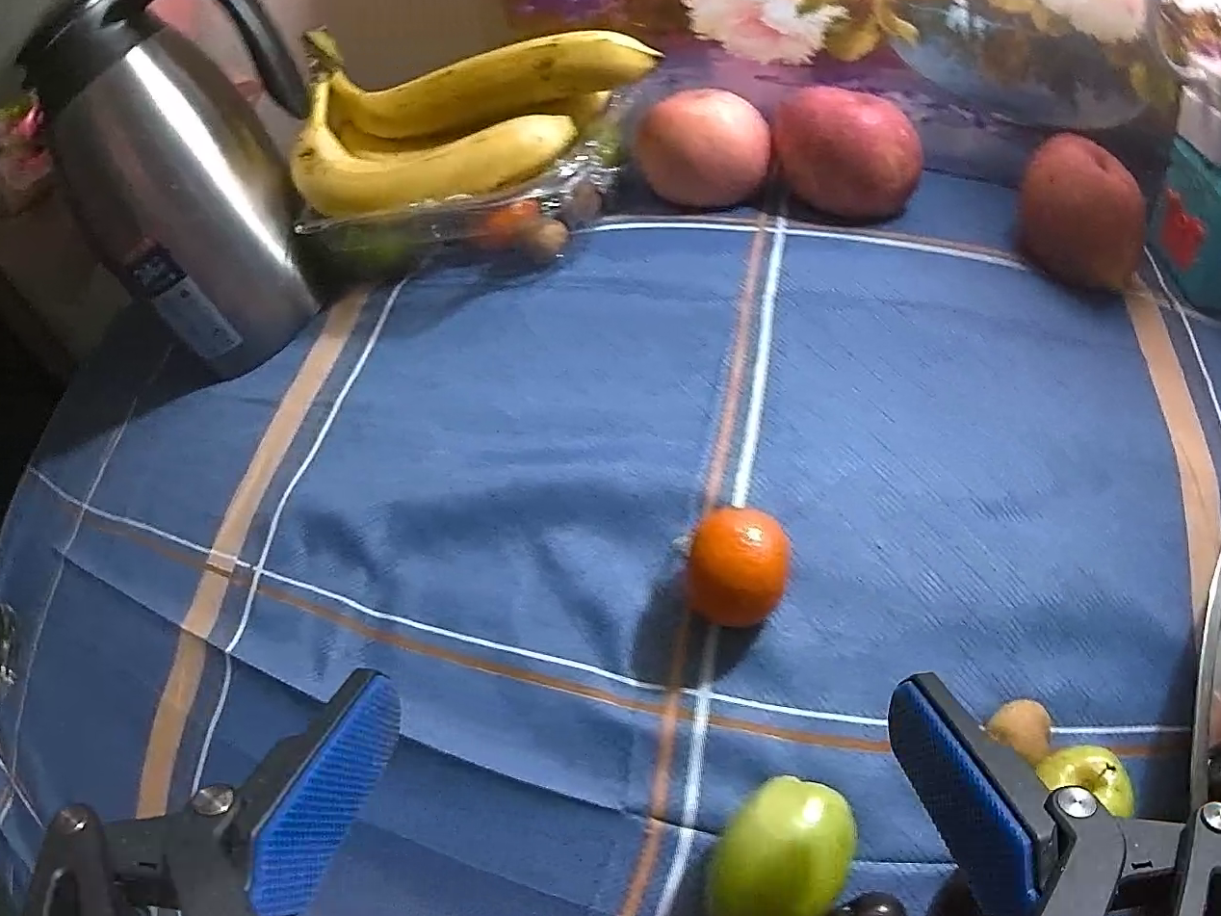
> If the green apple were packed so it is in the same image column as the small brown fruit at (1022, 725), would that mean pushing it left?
No
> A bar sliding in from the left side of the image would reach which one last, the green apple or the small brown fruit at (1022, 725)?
The small brown fruit
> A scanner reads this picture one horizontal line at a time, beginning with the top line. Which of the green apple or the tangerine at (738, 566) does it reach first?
The tangerine
